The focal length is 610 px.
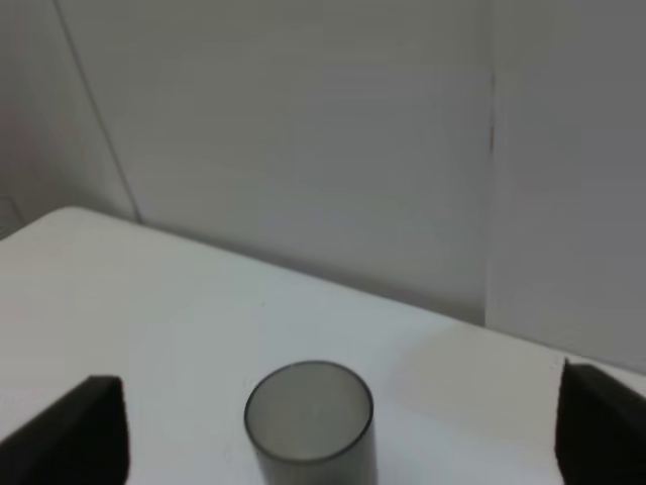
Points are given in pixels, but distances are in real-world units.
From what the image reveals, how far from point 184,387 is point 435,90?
12.01 inches

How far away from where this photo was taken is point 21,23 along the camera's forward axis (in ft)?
2.24

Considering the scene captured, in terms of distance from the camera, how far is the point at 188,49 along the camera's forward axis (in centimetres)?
56.3

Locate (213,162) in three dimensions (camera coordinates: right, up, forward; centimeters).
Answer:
(-11.5, 8.4, 63.3)

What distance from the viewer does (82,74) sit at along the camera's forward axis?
2.210 feet

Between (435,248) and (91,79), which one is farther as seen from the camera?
(91,79)

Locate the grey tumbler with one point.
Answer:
[310,422]

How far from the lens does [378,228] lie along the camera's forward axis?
1.822 ft

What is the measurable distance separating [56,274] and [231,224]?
196 millimetres

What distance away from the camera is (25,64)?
722 millimetres

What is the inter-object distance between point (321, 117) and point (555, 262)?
0.22 metres

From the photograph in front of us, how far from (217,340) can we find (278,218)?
143 mm

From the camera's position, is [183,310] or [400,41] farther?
[183,310]

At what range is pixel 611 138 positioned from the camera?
0.39 m

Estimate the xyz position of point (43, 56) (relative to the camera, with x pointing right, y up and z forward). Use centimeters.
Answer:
(-31.4, 20.9, 69.3)

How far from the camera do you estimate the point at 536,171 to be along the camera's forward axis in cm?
43.1

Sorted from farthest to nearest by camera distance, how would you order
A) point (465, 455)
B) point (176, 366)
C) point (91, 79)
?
point (91, 79) → point (176, 366) → point (465, 455)

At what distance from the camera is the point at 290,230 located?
62.5 cm
